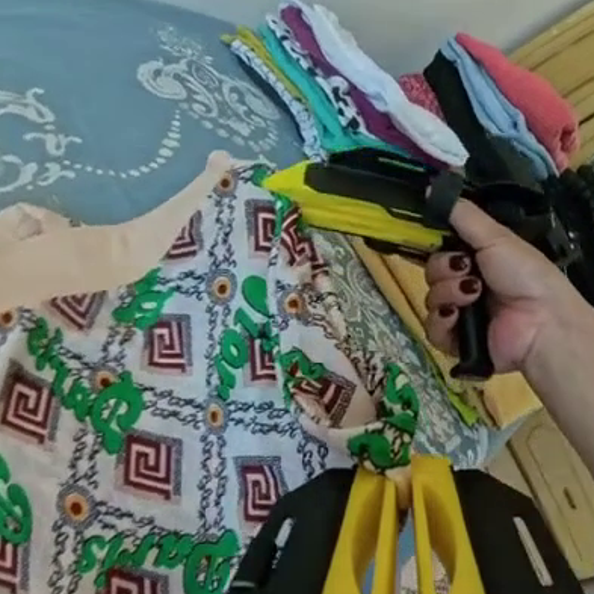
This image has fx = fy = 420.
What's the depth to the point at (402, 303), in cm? around 60.1 centimeters
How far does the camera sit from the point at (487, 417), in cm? around 55.9 centimeters
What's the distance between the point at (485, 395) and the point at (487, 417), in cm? around 3.7 centimeters
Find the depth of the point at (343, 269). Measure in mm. around 604 millimeters
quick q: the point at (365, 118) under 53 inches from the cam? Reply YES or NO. YES
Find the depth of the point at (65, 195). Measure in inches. around 15.8 inches
